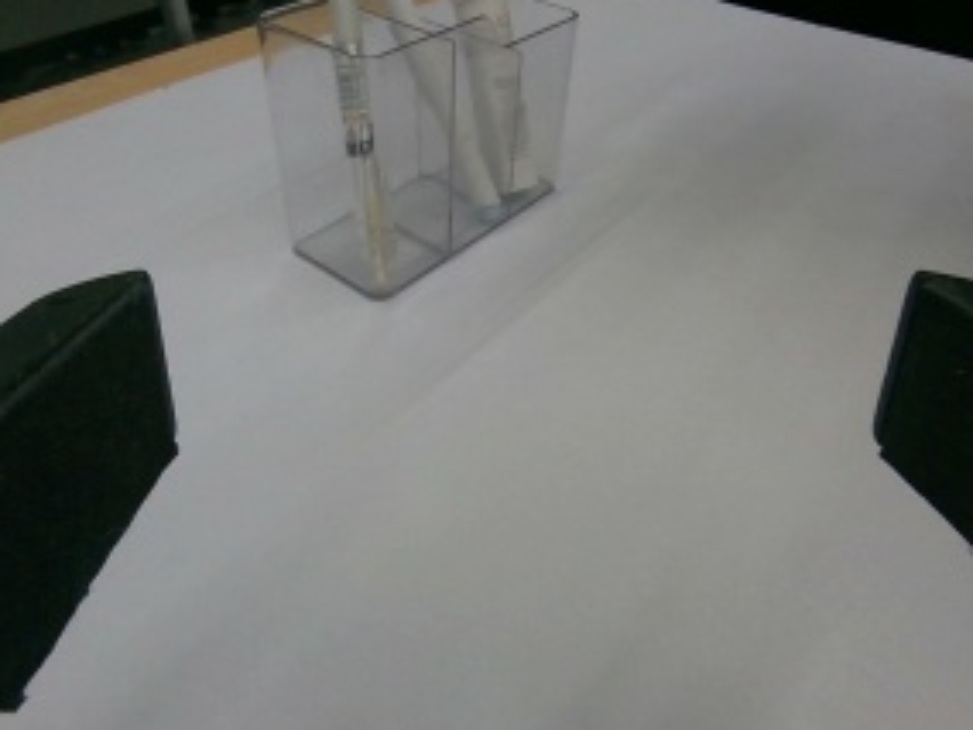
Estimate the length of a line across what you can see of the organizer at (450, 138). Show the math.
Actual size ≈ 13.2 cm
Edge pixels: (280, 167), (566, 82)
Size in pixels = √((566 - 280)² + (167 - 82)²) = 298 px
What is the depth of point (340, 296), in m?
0.309
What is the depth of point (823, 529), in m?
0.227
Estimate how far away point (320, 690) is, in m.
0.188
